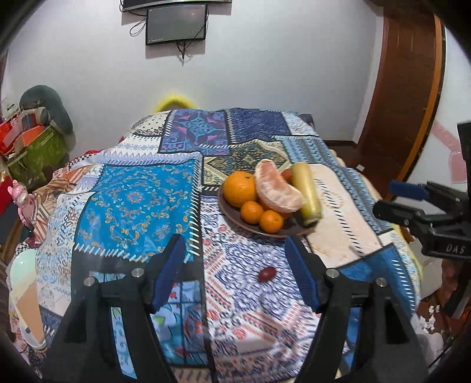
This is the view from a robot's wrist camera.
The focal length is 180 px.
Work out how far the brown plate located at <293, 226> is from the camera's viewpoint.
28.7 centimeters
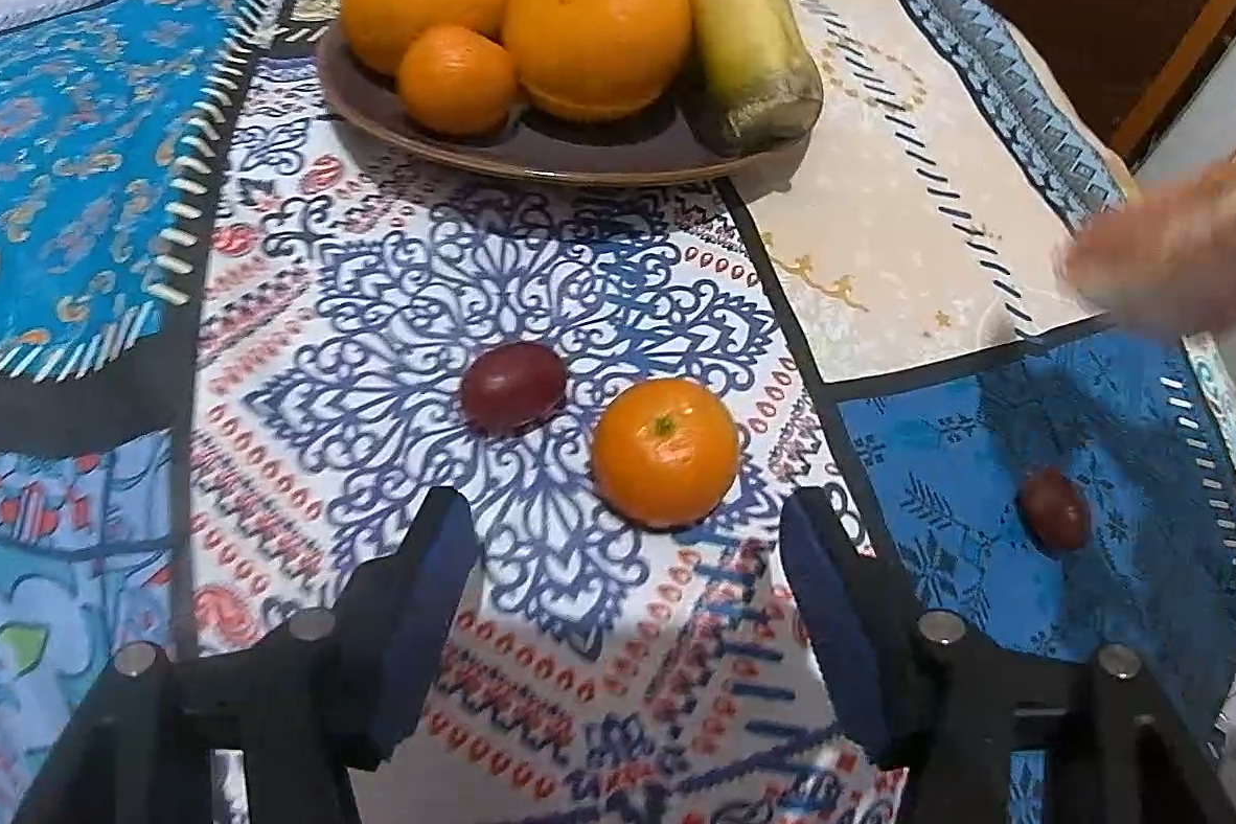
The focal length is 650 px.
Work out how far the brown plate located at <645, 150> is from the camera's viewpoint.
20.5 centimeters
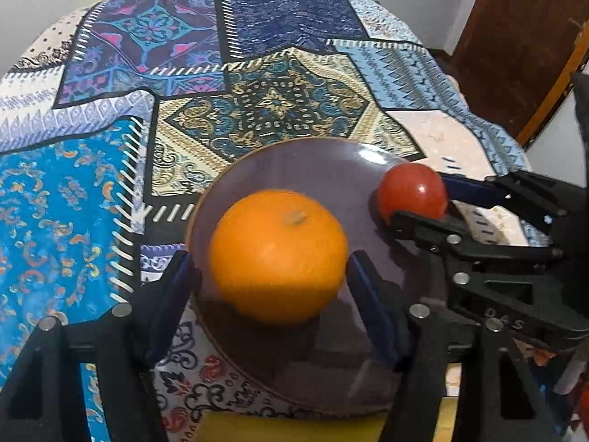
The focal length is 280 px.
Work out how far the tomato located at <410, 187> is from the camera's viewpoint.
15.7 centimeters
